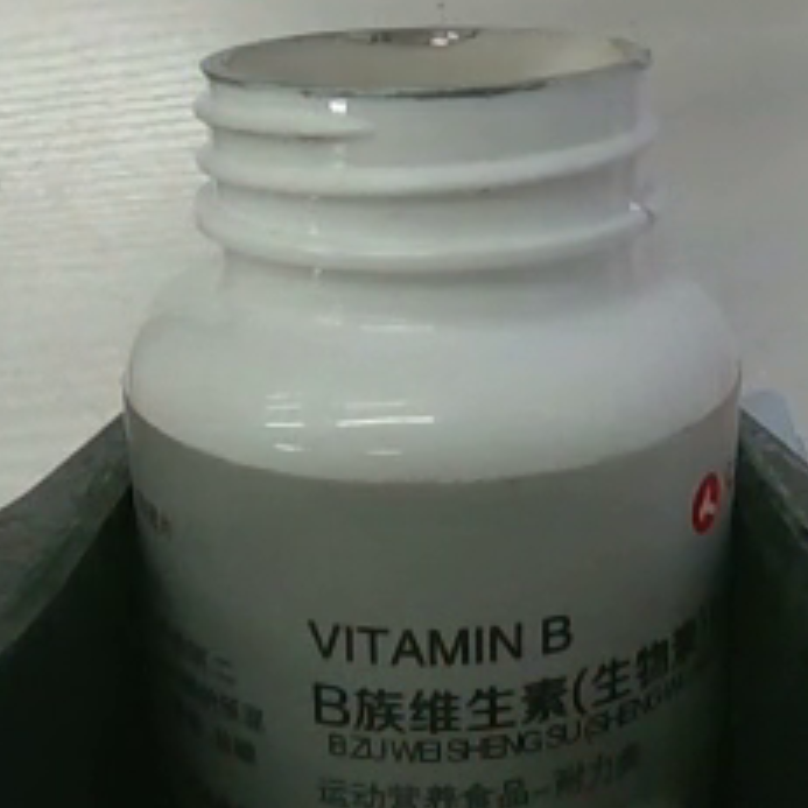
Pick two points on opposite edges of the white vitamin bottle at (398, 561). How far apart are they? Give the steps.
Actual size ~ 4.4 cm
Opposite edges: (148, 561), (722, 561)
Apparent size = 722 - 148 = 574 px
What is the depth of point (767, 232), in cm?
33.1
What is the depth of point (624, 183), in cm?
9.7
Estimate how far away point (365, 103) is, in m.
0.089
